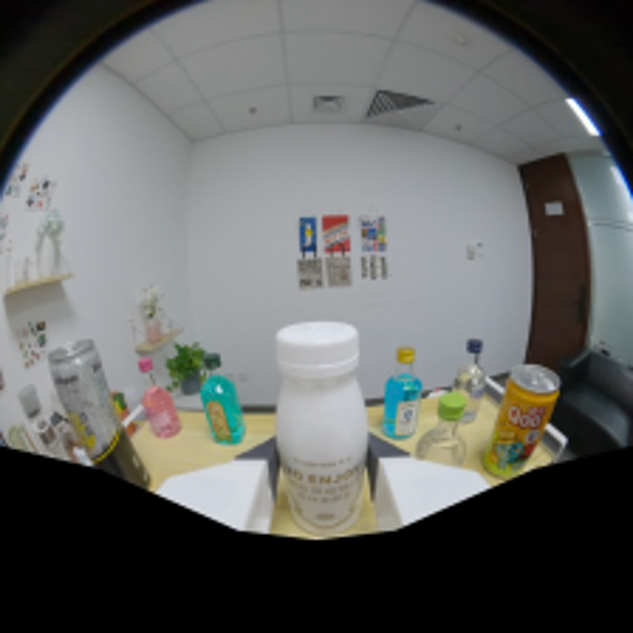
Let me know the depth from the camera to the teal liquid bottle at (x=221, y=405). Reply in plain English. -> Estimated at 223 millimetres.
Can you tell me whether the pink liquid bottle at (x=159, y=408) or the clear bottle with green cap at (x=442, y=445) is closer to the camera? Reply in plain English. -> It looks like the clear bottle with green cap is nearer.
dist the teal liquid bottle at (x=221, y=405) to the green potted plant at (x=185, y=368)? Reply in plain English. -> About 1222 millimetres.
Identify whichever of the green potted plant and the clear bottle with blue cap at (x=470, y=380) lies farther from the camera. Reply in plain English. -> the green potted plant
